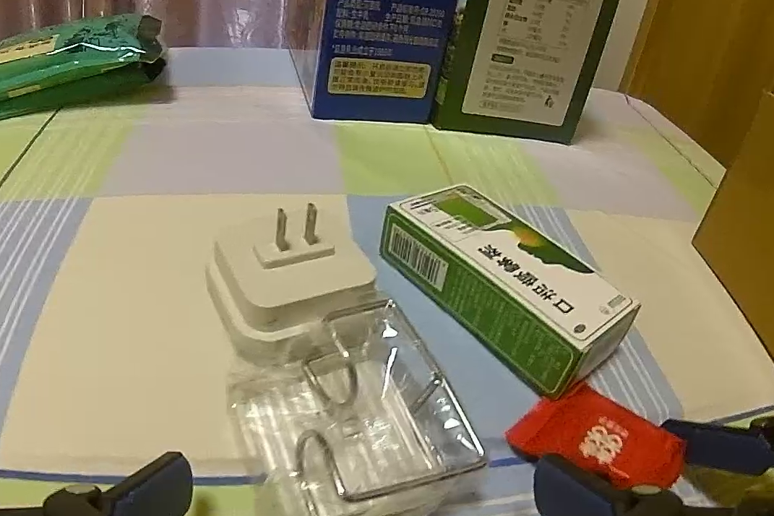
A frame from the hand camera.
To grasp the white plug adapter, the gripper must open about 63 millimeters.
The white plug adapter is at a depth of 207 millimeters.
